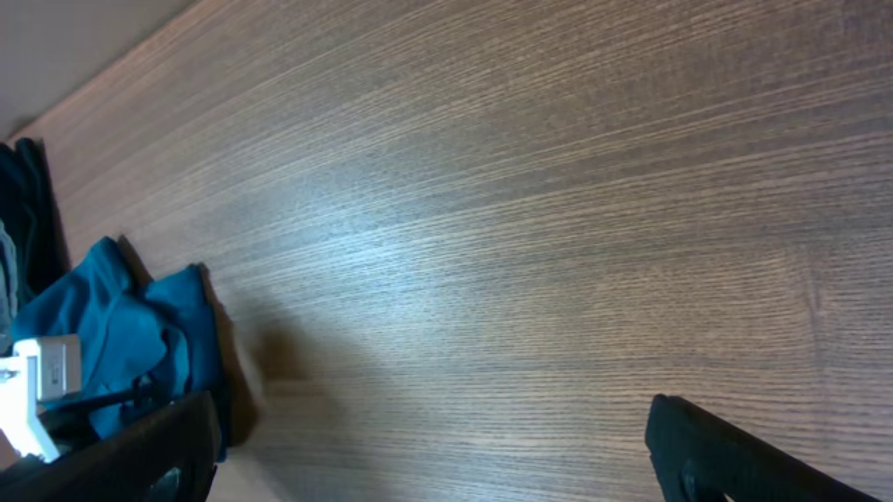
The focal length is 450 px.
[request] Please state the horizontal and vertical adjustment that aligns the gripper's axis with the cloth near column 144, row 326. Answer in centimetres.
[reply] Left 25.6 centimetres, then down 14.8 centimetres.
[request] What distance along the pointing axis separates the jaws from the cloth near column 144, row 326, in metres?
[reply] 0.247 metres.
